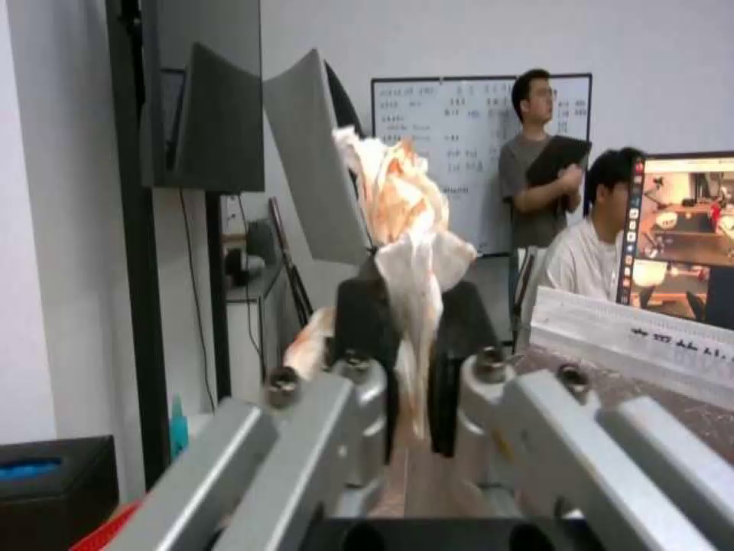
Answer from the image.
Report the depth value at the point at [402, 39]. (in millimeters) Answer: roughly 2639 millimeters
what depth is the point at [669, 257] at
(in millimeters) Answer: roughly 1067 millimeters
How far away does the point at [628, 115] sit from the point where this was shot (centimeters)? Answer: roughly 279.2 centimeters
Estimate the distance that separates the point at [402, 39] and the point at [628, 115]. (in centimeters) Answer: roughly 177.1 centimeters
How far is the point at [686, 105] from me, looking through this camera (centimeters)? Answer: roughly 281.1 centimeters
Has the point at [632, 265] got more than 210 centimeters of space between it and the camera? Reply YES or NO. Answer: NO
